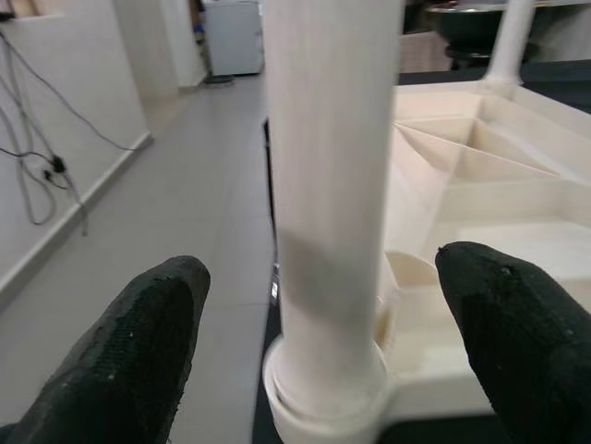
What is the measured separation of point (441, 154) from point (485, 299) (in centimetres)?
30.3

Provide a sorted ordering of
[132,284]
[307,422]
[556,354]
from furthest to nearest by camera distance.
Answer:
1. [307,422]
2. [132,284]
3. [556,354]

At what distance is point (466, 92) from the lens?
0.47 m

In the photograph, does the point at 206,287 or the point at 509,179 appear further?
the point at 509,179

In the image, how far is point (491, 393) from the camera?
0.251ft

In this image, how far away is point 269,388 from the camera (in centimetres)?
16.0

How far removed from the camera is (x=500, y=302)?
2.83 inches

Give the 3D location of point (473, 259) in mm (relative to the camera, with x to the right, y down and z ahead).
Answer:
(40, 9, 87)

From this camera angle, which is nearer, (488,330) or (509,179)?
(488,330)

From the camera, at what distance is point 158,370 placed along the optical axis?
6.8 centimetres

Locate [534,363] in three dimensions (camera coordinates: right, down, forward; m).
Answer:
(0.039, 0.024, 0.063)

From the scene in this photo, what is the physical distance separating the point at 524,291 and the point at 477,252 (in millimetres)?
19

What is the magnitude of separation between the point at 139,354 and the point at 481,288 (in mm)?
68

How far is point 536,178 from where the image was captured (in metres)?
0.31

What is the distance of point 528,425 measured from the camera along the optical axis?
0.07m

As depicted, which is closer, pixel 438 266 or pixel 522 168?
pixel 438 266

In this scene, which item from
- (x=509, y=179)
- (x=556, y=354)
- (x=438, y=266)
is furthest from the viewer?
(x=509, y=179)

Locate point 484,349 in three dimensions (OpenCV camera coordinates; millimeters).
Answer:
(38, 26, 76)

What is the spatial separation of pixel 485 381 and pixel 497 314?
0.02 m

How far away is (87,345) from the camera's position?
63 millimetres

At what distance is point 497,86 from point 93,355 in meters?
0.55

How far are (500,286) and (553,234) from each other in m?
0.24

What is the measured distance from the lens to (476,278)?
3.21 inches
